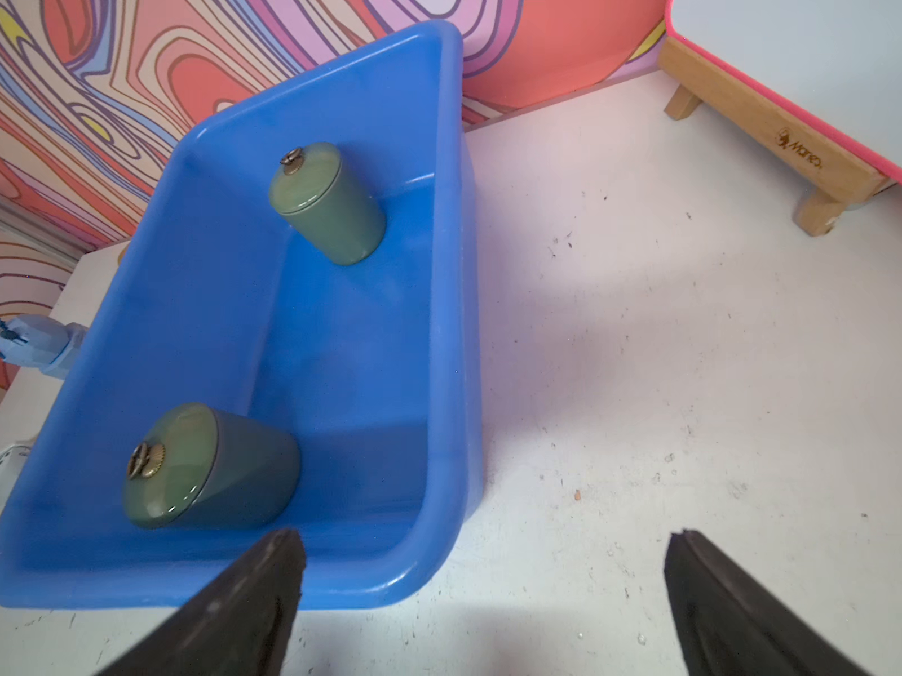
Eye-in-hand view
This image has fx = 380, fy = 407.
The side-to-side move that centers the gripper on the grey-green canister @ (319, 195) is 0.160 m left.
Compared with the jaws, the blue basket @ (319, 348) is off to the left.
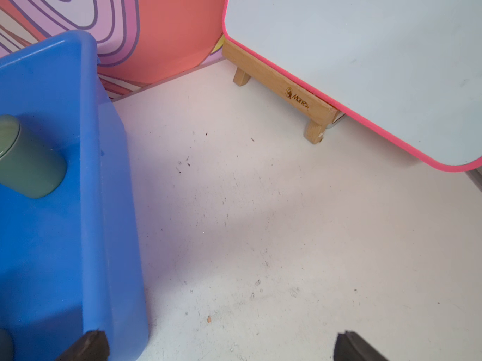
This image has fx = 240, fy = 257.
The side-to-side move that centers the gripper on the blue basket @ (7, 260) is 0.309 m left.
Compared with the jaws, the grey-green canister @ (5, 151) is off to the left.
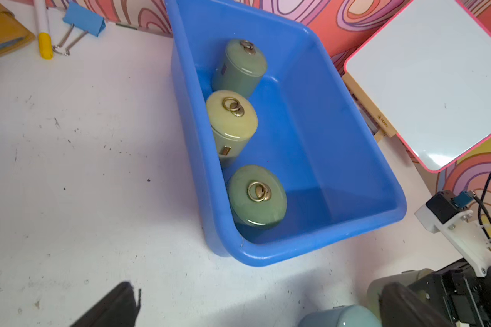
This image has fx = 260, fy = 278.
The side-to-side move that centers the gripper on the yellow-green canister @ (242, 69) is 0.026 m left.
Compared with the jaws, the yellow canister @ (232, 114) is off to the left.
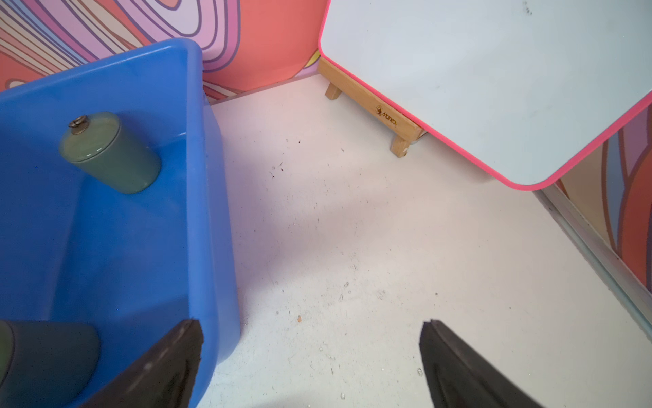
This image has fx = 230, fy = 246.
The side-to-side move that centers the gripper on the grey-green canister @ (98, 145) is 0.281 m left.
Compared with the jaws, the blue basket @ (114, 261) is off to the left.
